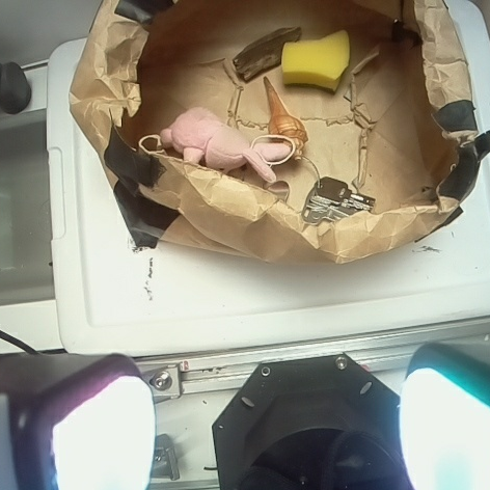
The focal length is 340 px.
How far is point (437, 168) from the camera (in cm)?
27.4
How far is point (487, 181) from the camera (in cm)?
29.1
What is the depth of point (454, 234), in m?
0.289
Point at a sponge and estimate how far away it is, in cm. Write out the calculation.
Pixel: (317, 62)
Edge pixels: (281, 60), (348, 60)
Span in the image = 348 − 281 = 67 px
Real span ≈ 5.6 cm
Distance from the camera = focal length × real span ÷ span in the image = 340 × 5.6 ÷ 67 = 28.4 cm
